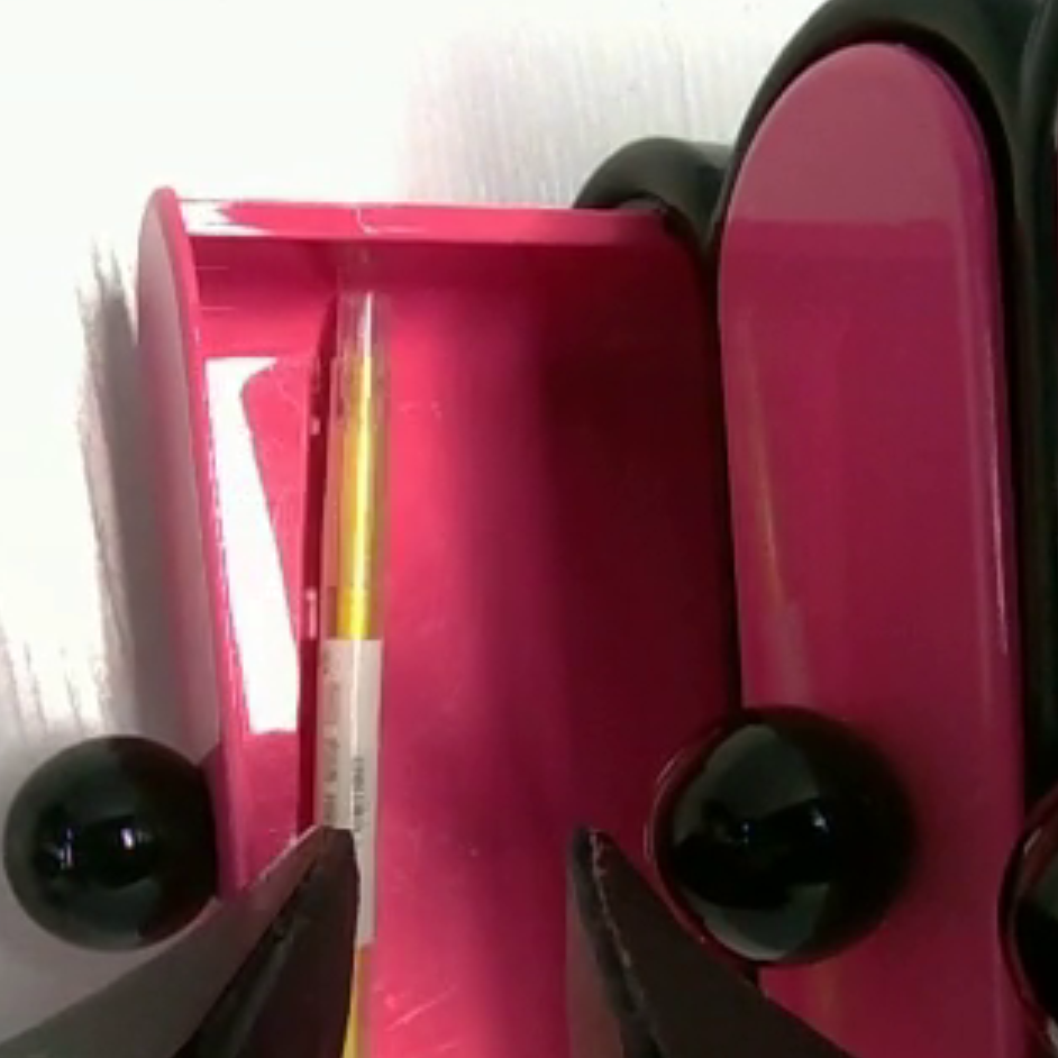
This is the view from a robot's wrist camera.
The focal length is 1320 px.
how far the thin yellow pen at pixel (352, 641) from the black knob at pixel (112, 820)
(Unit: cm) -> 5.2 centimetres
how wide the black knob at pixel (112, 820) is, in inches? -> 1.1 inches
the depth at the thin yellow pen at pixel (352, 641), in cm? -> 21.1 centimetres
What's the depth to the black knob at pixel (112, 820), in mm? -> 175 millimetres
